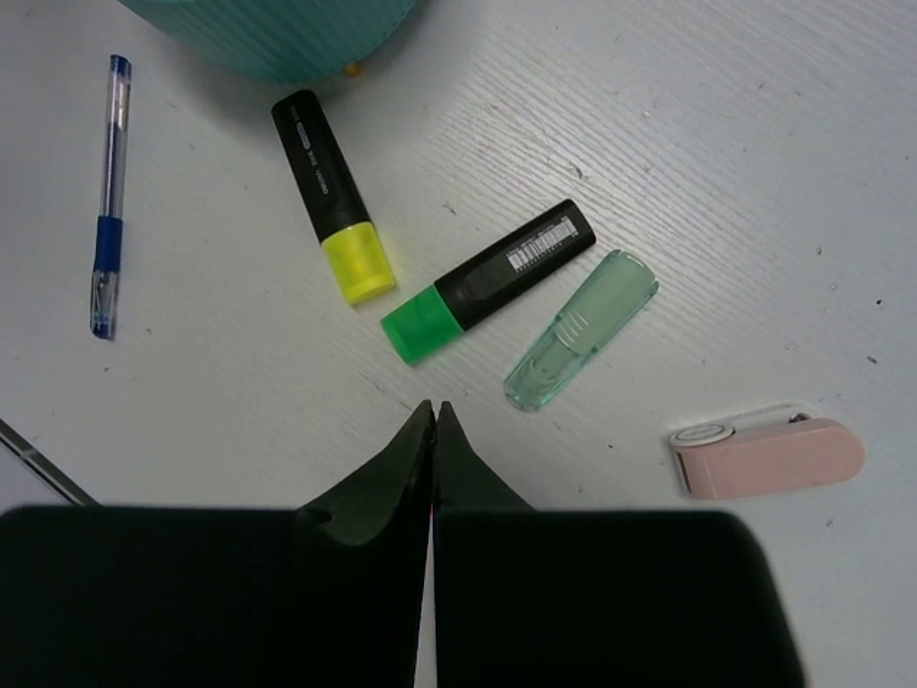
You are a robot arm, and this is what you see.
Question: How much do the fingers need to go left or right to get in line with the blue pen at pixel (109, 225) in mm?
Answer: My estimate is 183 millimetres left.

Question: need to line the fingers up with the pale green marker at pixel (619, 287), which way, left or right?
Answer: Right!

Question: how far in front of the tool tip is the blue pen at pixel (109, 225), along the approach
I need it in mm.
Answer: 159 millimetres forward.

Question: How far forward along the tool axis does the pale green marker at pixel (619, 287) sit relative to the gripper's fingertips in mm?
Answer: 94 millimetres along the approach axis.

